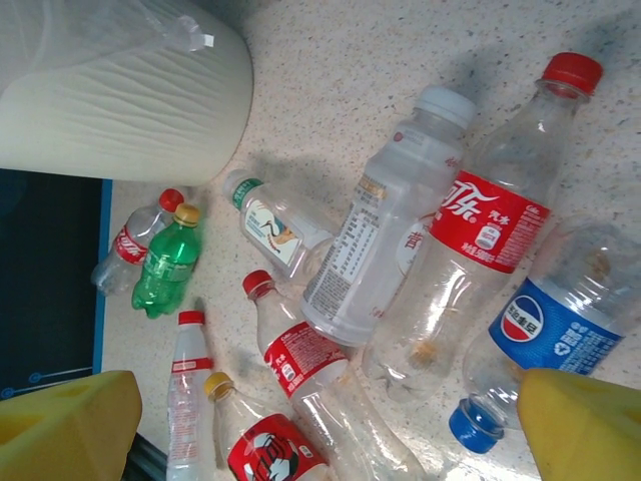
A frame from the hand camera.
> A robot reported the green bottle at <164, 266> as the less distant object compared with the white-capped bottle at <387, 229>. Was that report accurate?
no
> If this photo were rotated a quarter turn counterclockwise, would the green bottle at <164, 266> end up above or below the red-capped cola bottle at <481, 241>?
below
> With pixel x growing to the right, is the x of the blue-capped bottle at <547, 331> minus the x of the green bottle at <164, 266> negative or positive?
positive
> If a sensor reports each object's distance from the lens in meters, which reading would be lower, the green bottle at <164, 266> or the red-capped cola bottle at <481, 241>?
the red-capped cola bottle
> Sweeping the blue-capped bottle at <547, 331> closer to the white-capped bottle at <387, 229>: fingers go on which side of the blue-capped bottle at <547, 331>, left or right, in the camera view?
right
